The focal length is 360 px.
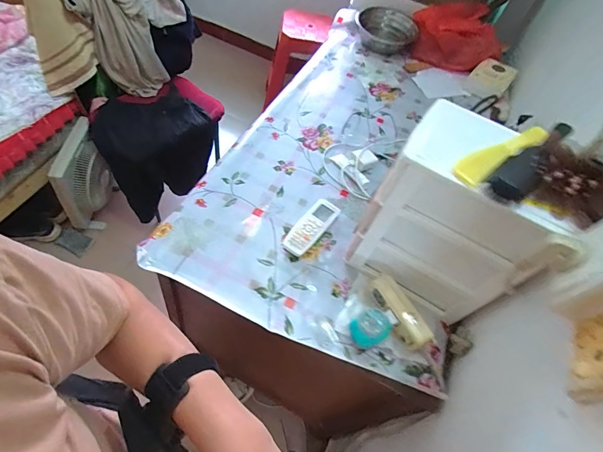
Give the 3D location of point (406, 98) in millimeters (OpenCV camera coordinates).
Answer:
(317, -391, 1132)

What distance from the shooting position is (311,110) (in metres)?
1.005

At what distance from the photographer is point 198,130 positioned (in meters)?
1.376

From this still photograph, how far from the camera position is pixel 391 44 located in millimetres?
1247

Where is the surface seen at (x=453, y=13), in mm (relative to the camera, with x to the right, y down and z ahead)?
(477, -674, 1185)

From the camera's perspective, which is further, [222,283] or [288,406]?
[288,406]

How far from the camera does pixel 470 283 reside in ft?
2.078

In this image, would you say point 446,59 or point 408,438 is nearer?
point 408,438

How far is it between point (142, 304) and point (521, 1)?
1944 millimetres

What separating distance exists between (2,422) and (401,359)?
59.8 cm

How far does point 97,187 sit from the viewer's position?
4.579ft

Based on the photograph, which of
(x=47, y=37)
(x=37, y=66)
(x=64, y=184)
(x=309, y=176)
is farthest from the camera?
(x=64, y=184)

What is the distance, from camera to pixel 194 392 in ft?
0.952

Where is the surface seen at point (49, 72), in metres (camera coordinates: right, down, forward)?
(-0.838, -0.509, 1.121)

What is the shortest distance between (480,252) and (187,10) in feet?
4.186

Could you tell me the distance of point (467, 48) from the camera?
1.217 meters

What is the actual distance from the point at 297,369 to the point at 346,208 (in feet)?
1.600

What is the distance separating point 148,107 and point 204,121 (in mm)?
215

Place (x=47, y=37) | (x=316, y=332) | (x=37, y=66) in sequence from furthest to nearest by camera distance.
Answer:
(x=37, y=66), (x=47, y=37), (x=316, y=332)

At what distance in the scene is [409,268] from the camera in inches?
27.91

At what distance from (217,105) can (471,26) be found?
0.928 m

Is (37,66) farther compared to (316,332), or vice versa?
(37,66)

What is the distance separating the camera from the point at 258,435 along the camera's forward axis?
0.930 feet
